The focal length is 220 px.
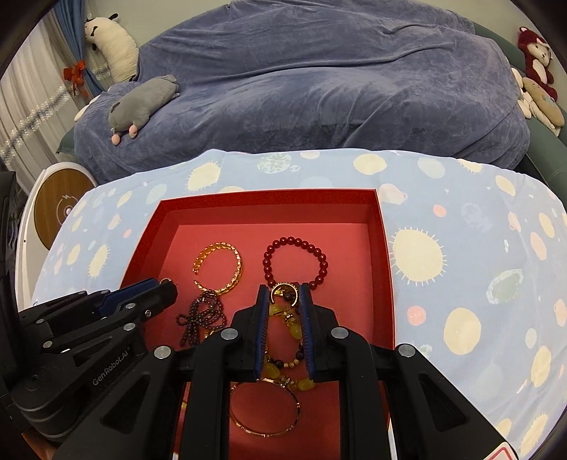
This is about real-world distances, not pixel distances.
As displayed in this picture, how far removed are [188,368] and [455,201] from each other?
1.037 feet

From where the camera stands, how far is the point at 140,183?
37.2 cm

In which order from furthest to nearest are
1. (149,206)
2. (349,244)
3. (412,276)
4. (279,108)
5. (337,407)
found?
1. (279,108)
2. (149,206)
3. (349,244)
4. (412,276)
5. (337,407)

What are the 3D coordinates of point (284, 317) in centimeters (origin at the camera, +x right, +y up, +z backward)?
(0.0, -6.9, -18.1)

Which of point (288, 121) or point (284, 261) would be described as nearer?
point (284, 261)

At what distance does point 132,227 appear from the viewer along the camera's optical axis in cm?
29.5

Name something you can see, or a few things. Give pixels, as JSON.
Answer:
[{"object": "thin gold bangle", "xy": [264, 434]}, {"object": "yellow-and-brown bead bracelet", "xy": [294, 331]}]

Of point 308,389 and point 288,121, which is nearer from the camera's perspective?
point 308,389

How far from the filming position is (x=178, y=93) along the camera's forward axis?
918mm

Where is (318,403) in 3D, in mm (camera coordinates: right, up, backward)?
(27, -131, -136)

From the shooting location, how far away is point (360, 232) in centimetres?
21.8

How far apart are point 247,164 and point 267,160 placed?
0.033 m

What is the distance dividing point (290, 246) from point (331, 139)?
58.8 cm

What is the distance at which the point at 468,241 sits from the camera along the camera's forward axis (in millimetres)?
187

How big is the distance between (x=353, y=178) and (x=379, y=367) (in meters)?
0.246

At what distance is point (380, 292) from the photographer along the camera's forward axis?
0.513 feet

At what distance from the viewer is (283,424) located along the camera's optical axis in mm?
129

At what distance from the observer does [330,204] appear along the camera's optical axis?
0.688ft
